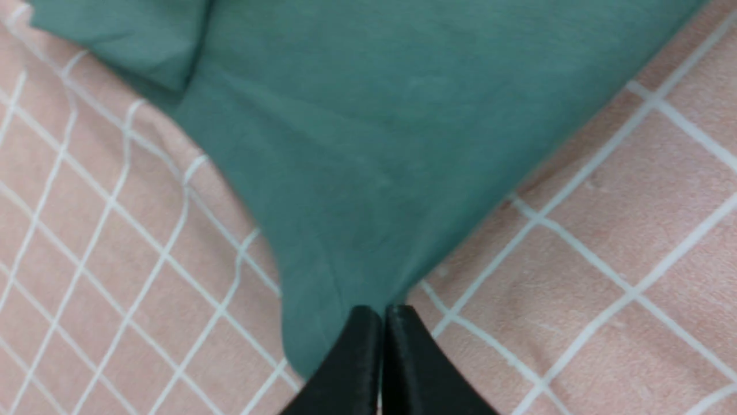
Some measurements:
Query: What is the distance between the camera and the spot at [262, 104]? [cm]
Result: about 21.3 cm
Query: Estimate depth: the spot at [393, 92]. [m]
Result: about 0.191 m
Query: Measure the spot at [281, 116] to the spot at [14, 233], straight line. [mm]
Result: about 196 mm
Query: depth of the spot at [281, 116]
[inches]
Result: about 8.3 in
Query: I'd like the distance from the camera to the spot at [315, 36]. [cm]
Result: about 19.8 cm
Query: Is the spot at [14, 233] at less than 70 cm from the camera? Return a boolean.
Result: true
